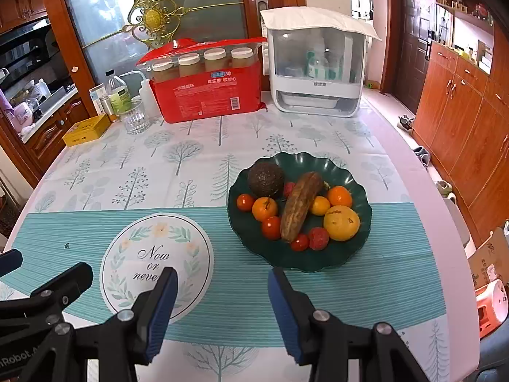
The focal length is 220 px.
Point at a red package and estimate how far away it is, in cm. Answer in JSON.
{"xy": [230, 90], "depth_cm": 51.9}
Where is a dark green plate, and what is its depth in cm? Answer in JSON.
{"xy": [277, 252], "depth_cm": 30.7}
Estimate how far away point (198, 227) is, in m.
0.37
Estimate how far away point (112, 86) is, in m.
0.60
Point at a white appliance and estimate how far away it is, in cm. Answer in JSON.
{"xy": [317, 47], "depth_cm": 40.1}
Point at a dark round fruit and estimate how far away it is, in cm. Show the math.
Location: (265, 176)
Edge pixels: (247, 179), (283, 179)
Size in pixels = 283 - 247 = 36 px
Actual size ≈ 5.8 cm
Depth = focal length * actual size / size in pixels = 220 * 5.8 / 36 = 35.4 cm
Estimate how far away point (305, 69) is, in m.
0.45
